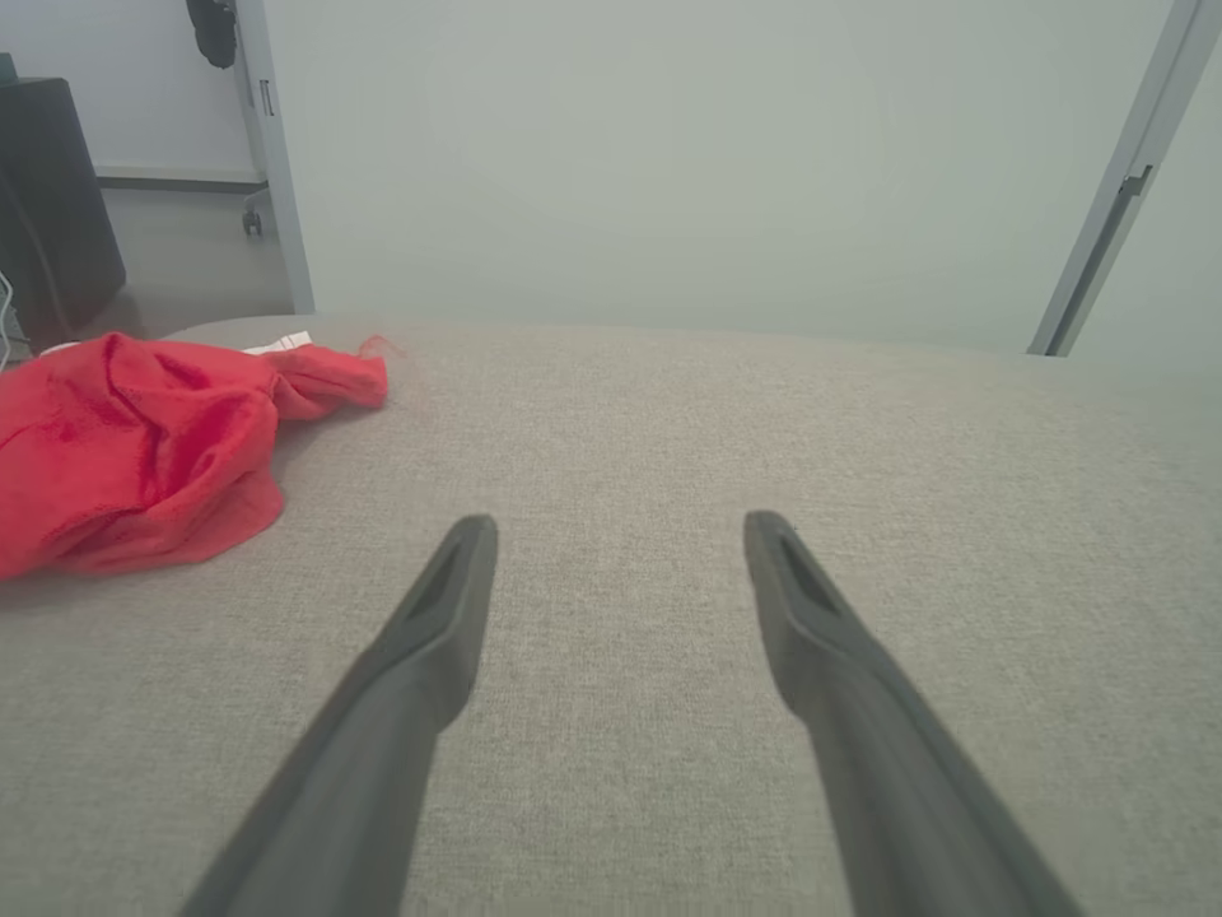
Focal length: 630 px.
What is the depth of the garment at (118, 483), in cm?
24.2
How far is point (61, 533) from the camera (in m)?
0.215
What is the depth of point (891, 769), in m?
0.063
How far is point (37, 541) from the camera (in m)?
0.212
